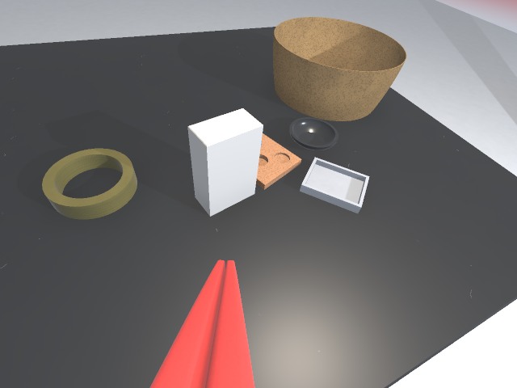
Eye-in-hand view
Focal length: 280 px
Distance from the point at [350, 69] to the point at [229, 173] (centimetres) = 47.4 cm
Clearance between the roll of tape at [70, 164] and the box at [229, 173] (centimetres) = 7.7 cm
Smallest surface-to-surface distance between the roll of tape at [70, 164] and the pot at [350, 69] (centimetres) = 29.7 cm
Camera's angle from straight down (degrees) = 42 degrees
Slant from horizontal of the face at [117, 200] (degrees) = 89 degrees
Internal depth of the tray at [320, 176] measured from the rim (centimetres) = 0.9 cm
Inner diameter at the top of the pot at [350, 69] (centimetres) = 23.7 cm
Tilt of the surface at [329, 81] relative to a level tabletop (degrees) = 85 degrees
